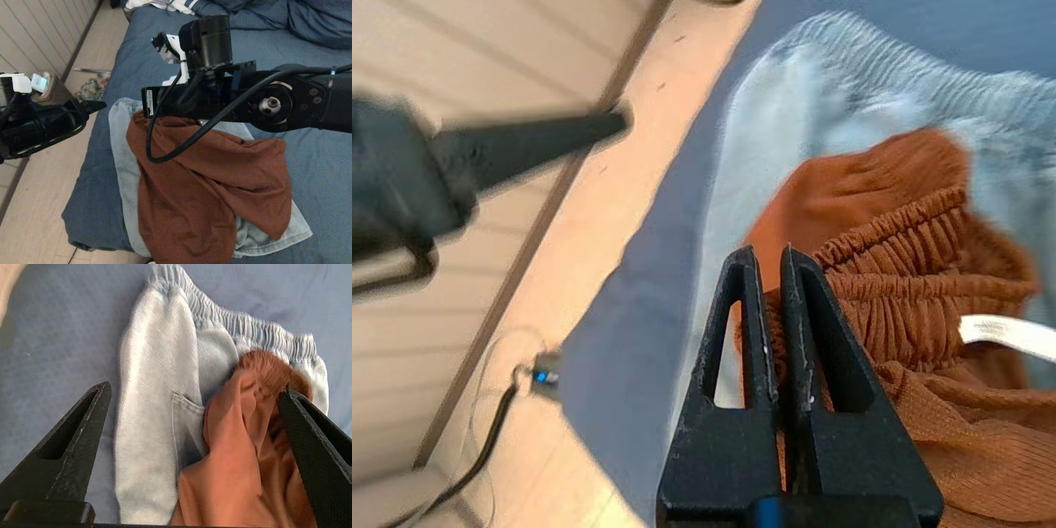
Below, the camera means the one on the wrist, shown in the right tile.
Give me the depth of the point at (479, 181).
around 7.6 inches

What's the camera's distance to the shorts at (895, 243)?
around 7.2 inches

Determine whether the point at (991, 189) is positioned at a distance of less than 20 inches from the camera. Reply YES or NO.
YES

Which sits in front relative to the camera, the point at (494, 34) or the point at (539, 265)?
the point at (494, 34)

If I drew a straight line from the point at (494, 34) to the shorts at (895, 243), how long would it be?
around 44.1 inches

